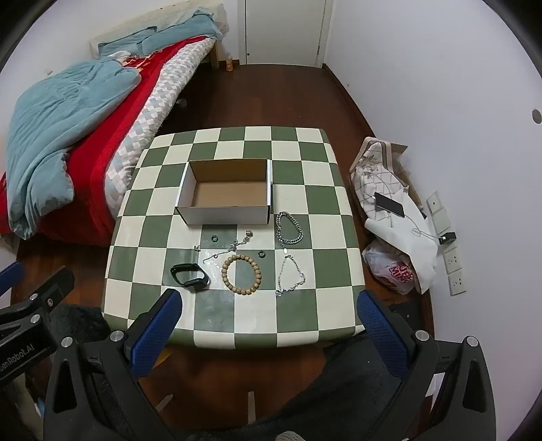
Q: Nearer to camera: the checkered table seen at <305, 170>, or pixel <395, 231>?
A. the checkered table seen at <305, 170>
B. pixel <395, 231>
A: A. the checkered table seen at <305, 170>
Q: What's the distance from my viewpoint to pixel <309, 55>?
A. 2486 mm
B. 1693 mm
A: B. 1693 mm
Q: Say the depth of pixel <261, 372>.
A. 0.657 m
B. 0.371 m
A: A. 0.657 m
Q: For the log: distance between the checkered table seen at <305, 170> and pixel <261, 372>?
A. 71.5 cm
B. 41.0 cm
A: A. 71.5 cm
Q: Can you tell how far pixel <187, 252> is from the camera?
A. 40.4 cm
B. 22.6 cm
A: A. 40.4 cm
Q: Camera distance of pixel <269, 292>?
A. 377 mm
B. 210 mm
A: A. 377 mm
